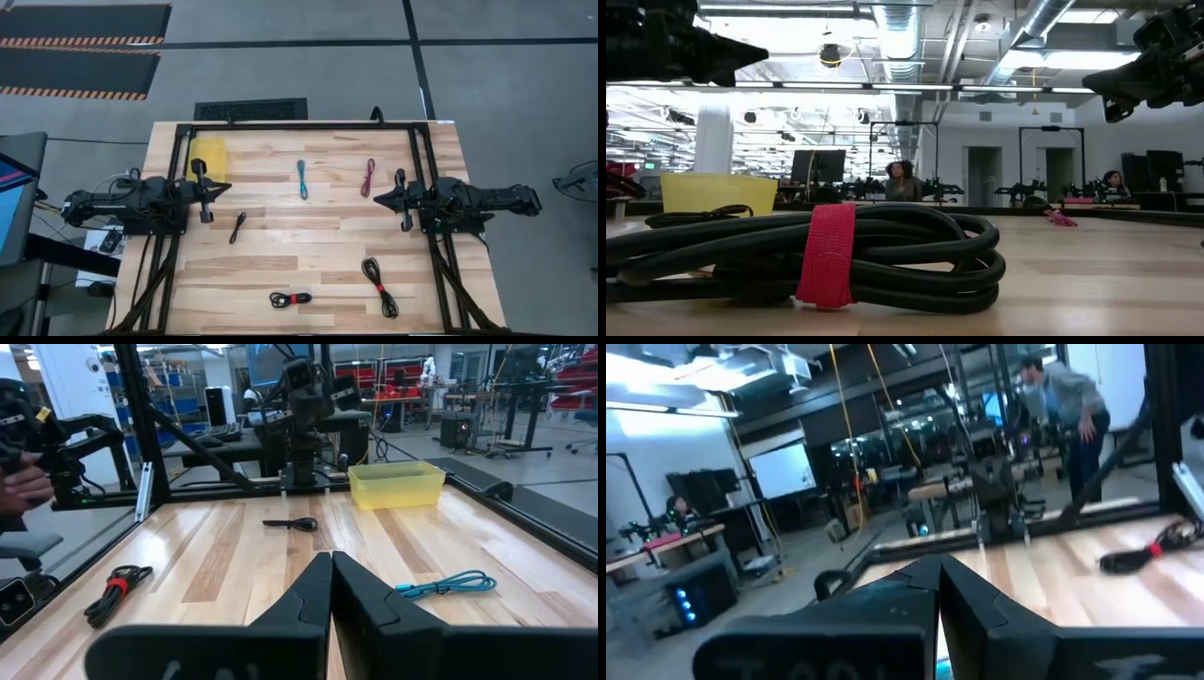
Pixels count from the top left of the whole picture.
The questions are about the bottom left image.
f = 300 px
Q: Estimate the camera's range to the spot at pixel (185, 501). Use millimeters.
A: 742
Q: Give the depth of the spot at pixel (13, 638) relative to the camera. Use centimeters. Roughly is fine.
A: 34
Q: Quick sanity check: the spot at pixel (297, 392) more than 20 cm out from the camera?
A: Yes
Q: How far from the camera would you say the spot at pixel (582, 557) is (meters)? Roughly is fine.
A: 0.42
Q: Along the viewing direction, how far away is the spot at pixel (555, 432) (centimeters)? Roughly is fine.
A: 418
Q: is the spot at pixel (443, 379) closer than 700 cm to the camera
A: Yes
